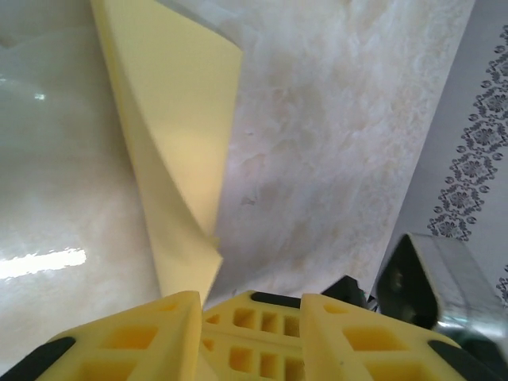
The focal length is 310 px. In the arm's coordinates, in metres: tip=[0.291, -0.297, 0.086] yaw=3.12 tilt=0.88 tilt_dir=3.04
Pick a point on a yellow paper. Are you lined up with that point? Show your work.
Yellow paper: at (173, 69)
Spot straight below the gripper: (121, 217)
Offset right in the picture: about 0.036 m
Offset up in the picture: about 0.057 m
Picture right, in the arm's axes = (cos(yaw), sin(yaw)) = (cos(3.12), sin(3.12)) = (-1.000, 0.022)
Picture up, in the arm's axes = (-sin(yaw), cos(yaw)) = (-0.022, -1.000)
Move = offset right * picture right + offset up * picture up = 0.036 * (-1.000, 0.022) + 0.057 * (-0.022, -1.000) = (-0.037, -0.056) m
New position = tip + move = (0.291, -0.297) + (-0.037, -0.056) = (0.254, -0.353) m
Distance to move = sqrt((-0.037)^2 + (-0.056)^2) = 0.067 m
Lined up (within 0.02 m)? 0.067 >= 0.02, so no
